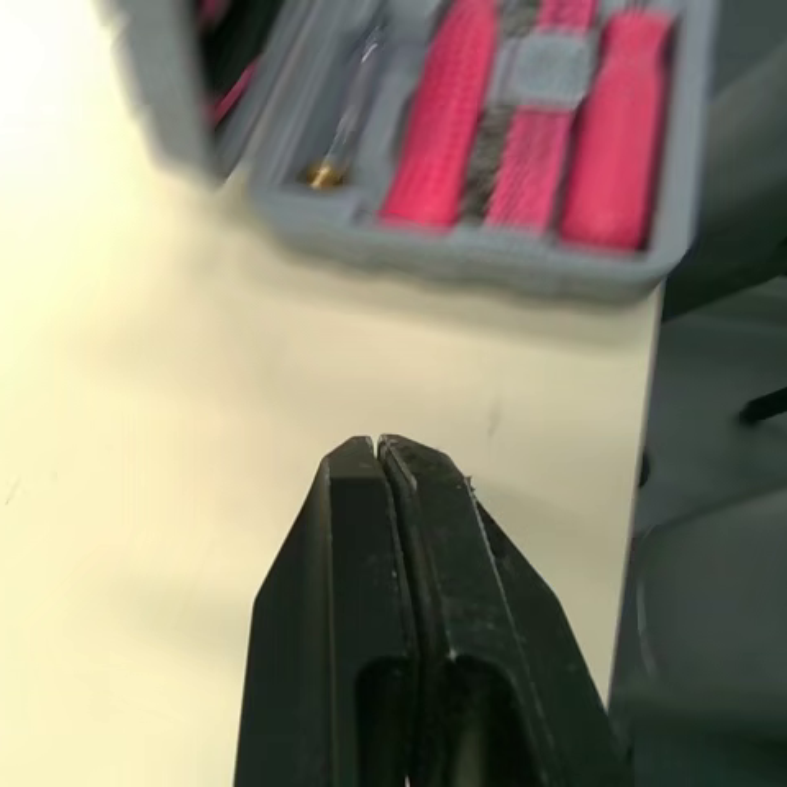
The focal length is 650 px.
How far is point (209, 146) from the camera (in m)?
0.173
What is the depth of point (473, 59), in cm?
20.7
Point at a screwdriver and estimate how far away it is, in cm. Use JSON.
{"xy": [612, 172], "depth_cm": 18.3}
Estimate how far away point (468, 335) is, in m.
0.182
